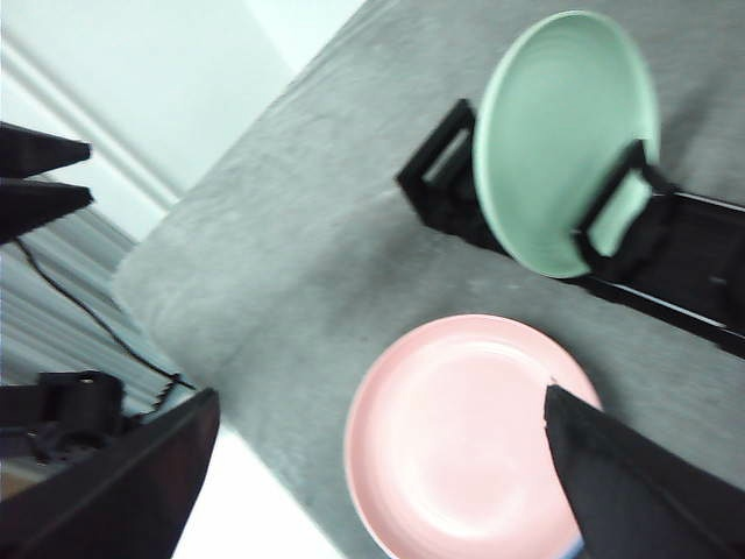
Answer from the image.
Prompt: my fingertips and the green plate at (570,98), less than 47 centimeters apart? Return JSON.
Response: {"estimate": true}

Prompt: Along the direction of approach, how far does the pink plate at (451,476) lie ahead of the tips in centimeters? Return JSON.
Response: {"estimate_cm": 22}

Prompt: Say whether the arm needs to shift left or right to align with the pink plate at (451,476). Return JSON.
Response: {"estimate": "right"}

